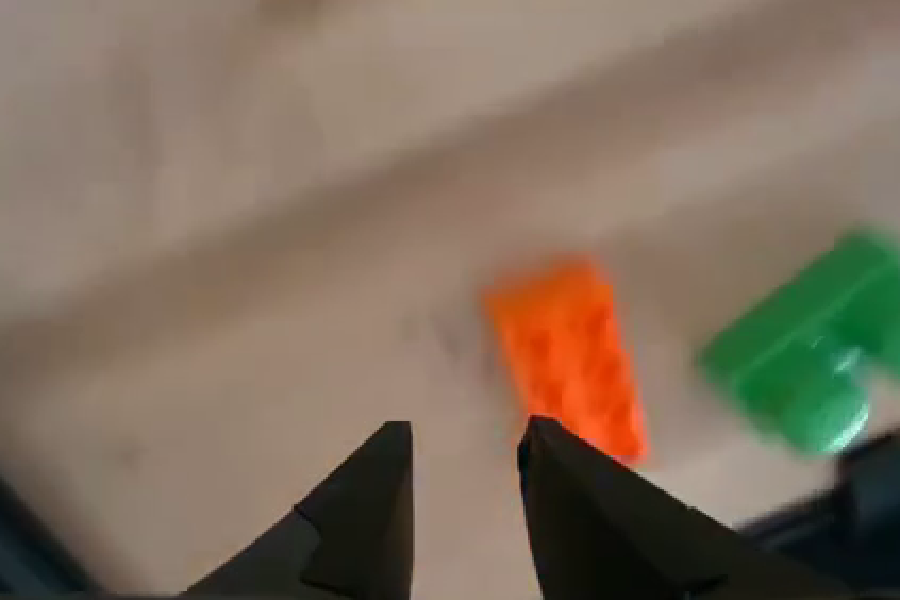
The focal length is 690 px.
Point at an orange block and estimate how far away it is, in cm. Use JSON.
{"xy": [550, 307], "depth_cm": 21.4}
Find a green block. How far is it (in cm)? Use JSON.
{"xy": [856, 315], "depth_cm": 23.0}
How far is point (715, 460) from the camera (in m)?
0.282
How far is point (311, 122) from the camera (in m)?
0.184
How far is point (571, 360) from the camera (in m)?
0.225
